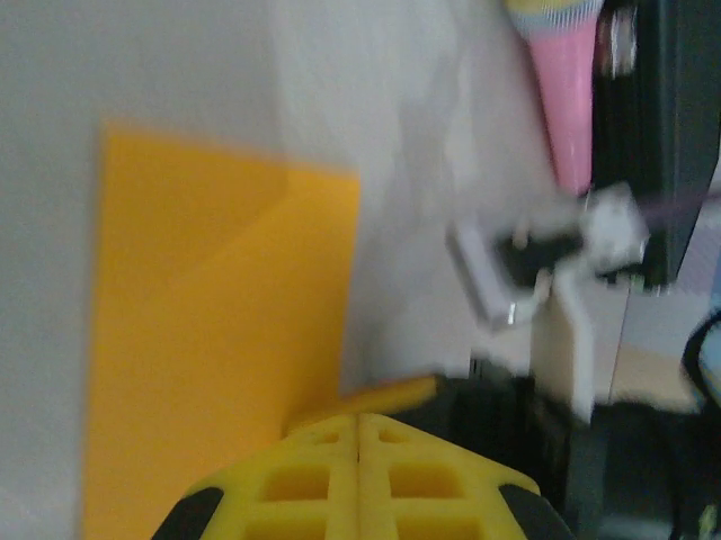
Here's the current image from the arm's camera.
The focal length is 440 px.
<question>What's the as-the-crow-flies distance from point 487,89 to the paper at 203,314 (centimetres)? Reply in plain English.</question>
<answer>A string stretched from point 487,89 to the paper at 203,314 would measure 19.7 centimetres.</answer>
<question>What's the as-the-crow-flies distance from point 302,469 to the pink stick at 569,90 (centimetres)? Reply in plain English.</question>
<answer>A string stretched from point 302,469 to the pink stick at 569,90 would measure 27.1 centimetres.</answer>
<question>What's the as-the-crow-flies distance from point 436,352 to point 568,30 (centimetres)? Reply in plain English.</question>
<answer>A string stretched from point 436,352 to point 568,30 would measure 18.4 centimetres.</answer>
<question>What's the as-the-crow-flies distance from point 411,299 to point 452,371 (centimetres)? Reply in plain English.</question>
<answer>A string stretched from point 411,299 to point 452,371 would measure 6.9 centimetres.</answer>
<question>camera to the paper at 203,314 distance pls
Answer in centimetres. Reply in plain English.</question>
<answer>The paper at 203,314 is at a depth of 14.4 centimetres.</answer>
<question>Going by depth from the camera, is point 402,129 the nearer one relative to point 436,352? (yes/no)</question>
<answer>Yes.</answer>
